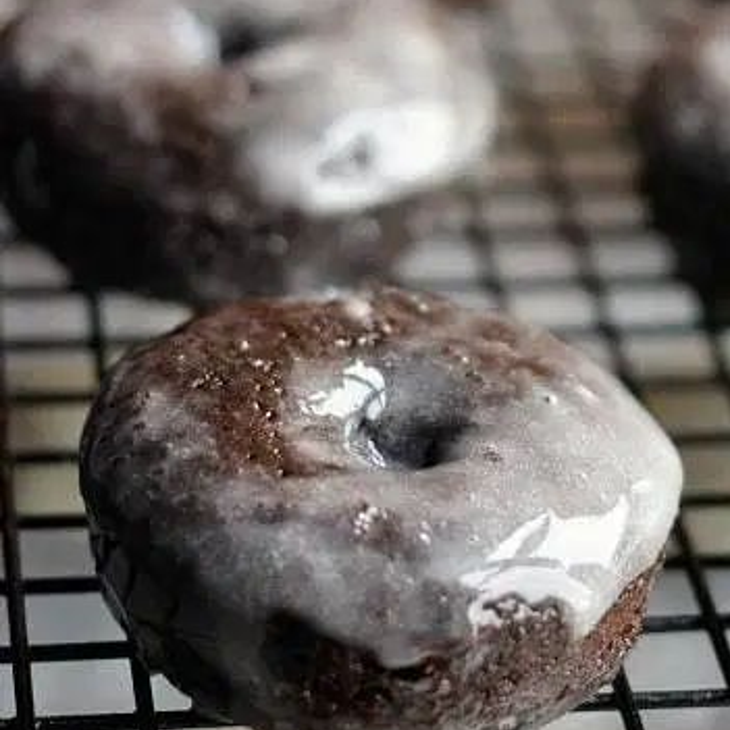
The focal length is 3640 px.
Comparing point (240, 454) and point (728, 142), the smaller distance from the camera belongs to point (240, 454).
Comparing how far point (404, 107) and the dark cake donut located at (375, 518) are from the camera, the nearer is the dark cake donut located at (375, 518).
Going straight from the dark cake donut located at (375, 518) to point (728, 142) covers 121 mm.
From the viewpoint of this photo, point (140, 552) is 463 mm away.
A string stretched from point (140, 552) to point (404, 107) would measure 110 mm.
